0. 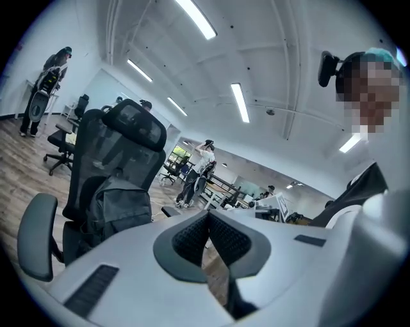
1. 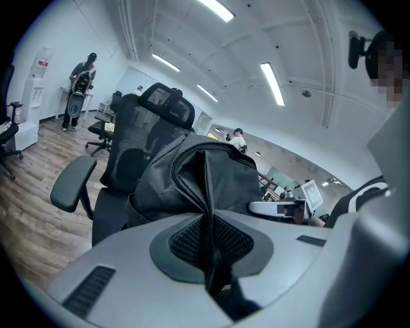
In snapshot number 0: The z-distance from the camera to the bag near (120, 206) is 29 cm.
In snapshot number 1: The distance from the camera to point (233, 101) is 409 cm.
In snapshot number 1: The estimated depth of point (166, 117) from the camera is 56 cm.
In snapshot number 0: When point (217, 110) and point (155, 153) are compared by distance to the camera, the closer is point (155, 153).
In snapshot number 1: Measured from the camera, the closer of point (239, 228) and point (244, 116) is point (239, 228).
